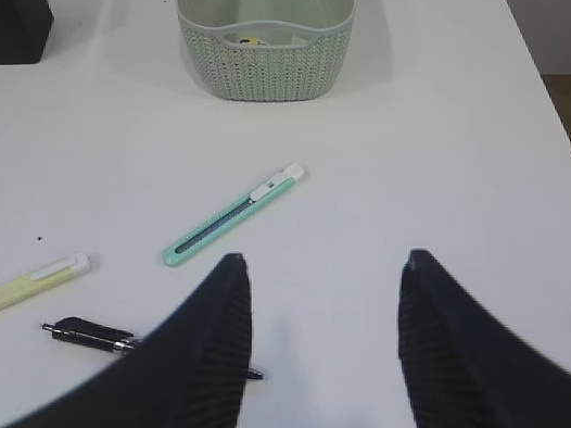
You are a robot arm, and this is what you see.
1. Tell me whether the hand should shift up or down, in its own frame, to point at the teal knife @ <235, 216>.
down
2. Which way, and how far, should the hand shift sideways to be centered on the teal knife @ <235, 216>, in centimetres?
left: 6.2 cm
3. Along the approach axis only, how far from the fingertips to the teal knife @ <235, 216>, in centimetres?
25.1 cm
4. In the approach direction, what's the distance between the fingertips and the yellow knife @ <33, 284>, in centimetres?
19.8 cm
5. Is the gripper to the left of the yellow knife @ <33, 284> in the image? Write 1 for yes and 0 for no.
0
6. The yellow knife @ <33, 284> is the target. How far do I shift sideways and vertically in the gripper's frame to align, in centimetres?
left: 19.1 cm, then down: 15.4 cm
